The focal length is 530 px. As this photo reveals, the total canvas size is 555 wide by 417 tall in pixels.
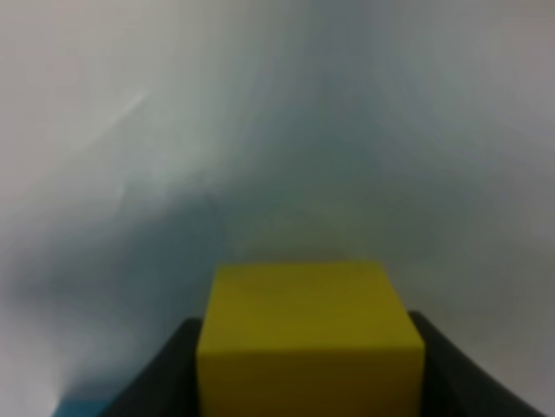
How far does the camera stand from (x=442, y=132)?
0.123 m

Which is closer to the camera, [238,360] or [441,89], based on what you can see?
[238,360]

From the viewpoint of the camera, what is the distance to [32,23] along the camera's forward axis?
0.378ft

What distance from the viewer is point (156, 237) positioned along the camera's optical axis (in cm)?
12.6

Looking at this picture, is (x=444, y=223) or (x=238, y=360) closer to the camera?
(x=238, y=360)

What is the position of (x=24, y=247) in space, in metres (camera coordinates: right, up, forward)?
(-0.060, -0.009, 0.126)

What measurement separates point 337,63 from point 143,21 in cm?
4.4

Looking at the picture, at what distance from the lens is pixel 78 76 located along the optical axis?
11.8 centimetres

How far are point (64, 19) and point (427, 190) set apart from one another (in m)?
0.090

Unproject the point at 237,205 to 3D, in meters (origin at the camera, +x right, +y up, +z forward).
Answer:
(-0.010, 0.001, 0.125)

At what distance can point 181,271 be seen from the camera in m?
0.129

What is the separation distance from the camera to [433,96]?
122 millimetres

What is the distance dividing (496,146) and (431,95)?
20mm

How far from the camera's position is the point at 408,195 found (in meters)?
0.126

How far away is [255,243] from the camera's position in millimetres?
128

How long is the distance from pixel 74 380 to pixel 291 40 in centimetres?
8.1

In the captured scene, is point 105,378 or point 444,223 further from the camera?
point 444,223
